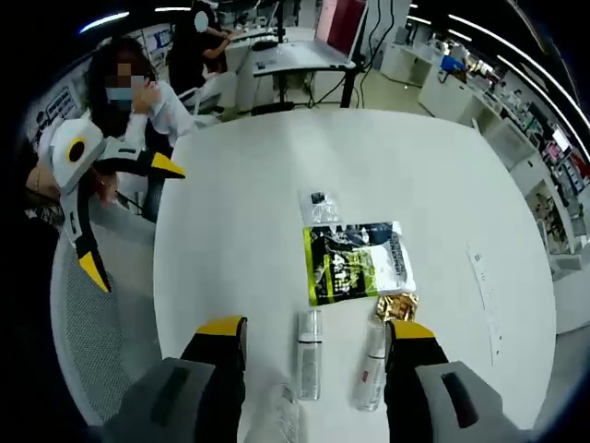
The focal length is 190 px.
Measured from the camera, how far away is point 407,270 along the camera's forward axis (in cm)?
27.0

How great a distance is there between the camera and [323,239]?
0.289 meters

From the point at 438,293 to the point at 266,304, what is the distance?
27.4 cm

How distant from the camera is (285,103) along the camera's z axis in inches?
57.37

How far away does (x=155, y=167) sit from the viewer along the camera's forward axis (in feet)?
0.532

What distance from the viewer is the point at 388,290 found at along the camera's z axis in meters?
0.254

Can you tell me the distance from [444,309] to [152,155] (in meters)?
0.475

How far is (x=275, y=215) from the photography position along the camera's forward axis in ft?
0.998

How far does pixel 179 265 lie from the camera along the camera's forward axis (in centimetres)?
25.8

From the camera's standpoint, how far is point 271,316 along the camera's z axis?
9.39 inches

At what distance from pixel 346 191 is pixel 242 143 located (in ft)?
0.813

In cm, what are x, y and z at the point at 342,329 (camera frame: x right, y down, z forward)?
(4.8, 13.5, 23.5)

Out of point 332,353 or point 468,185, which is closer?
point 332,353

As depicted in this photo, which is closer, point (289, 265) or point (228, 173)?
point (289, 265)

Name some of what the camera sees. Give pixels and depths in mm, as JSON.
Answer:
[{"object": "gold wrapper", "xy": [396, 306], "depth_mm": 241}, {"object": "green-black sachet", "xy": [355, 261], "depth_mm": 274}]

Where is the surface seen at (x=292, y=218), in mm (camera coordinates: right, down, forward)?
(-23, -17, 304)

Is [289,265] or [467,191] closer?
[289,265]

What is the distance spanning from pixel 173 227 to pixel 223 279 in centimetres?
14.2
